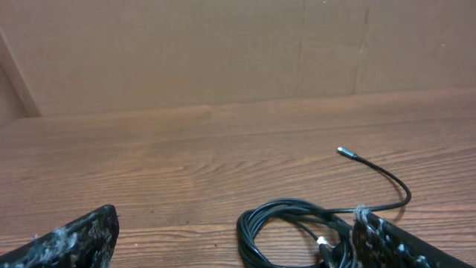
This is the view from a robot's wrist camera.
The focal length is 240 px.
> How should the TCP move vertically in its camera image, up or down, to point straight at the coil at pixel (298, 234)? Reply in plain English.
Go down to aim at the coil at pixel (298, 234).
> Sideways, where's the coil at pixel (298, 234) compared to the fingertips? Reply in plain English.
6.9 centimetres to the right, approximately.
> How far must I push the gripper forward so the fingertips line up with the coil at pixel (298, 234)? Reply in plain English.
The coil at pixel (298, 234): 12.7 centimetres.
